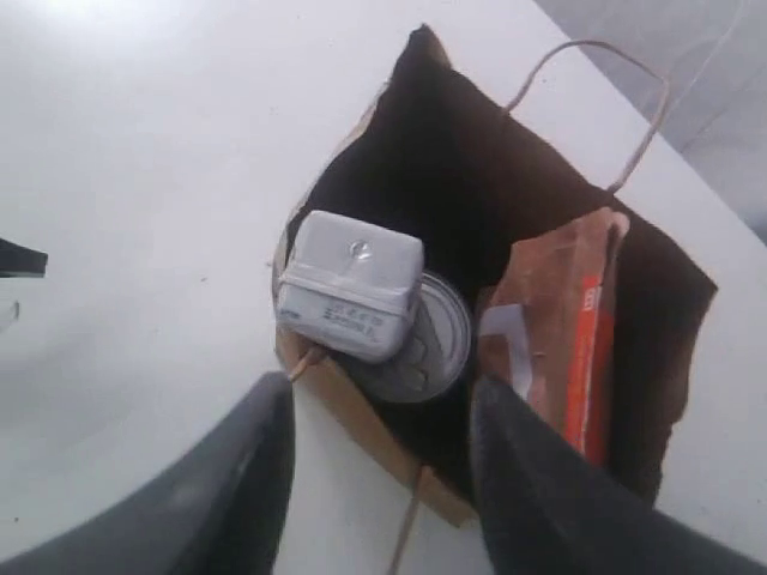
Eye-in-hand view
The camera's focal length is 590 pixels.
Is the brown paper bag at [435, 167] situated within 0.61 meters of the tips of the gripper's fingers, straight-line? yep
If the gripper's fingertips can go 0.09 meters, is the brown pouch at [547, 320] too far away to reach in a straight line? yep
